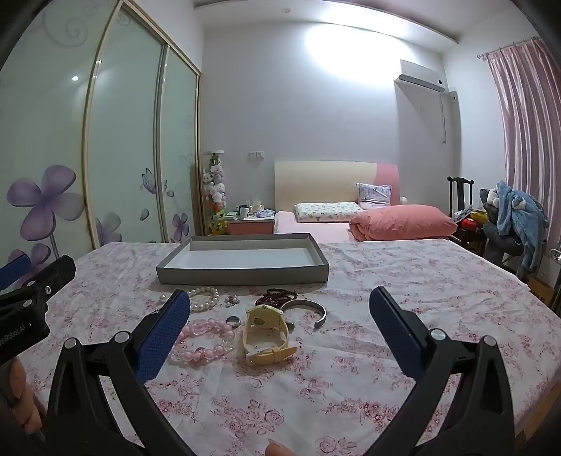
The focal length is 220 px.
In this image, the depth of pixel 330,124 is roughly 2.2 m.
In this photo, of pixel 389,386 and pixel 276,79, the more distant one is pixel 276,79.
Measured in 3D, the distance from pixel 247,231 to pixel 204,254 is 1.6 m.
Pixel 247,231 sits 2.1 m from the camera.
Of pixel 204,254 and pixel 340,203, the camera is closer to pixel 204,254.
